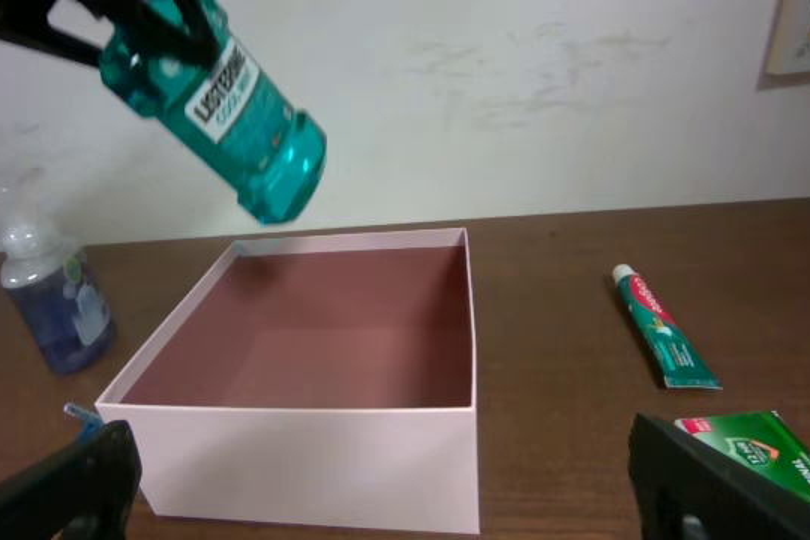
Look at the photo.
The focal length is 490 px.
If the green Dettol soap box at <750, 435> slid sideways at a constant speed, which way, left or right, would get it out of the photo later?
left

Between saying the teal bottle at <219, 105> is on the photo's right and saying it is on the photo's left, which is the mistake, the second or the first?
the first

